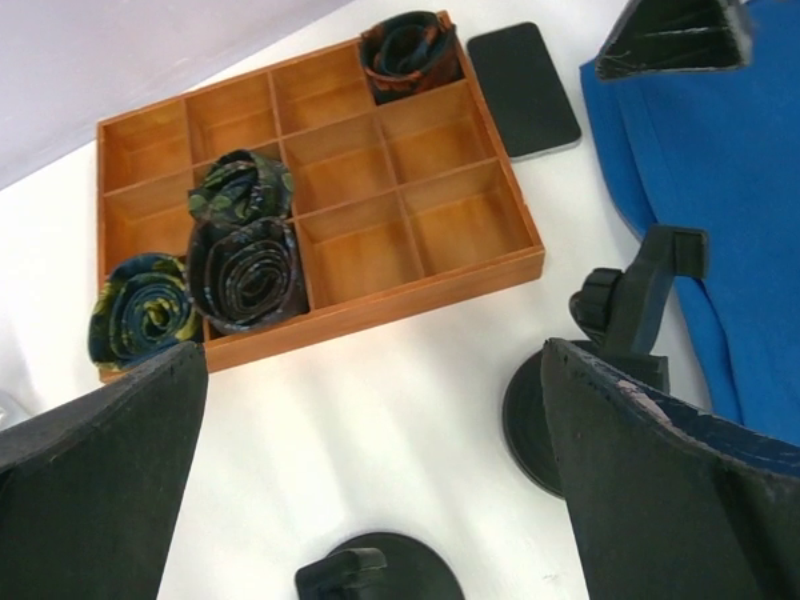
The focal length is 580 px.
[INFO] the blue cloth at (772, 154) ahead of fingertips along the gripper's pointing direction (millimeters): 257
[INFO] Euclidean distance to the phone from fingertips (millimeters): 441
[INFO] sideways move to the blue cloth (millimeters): right: 293
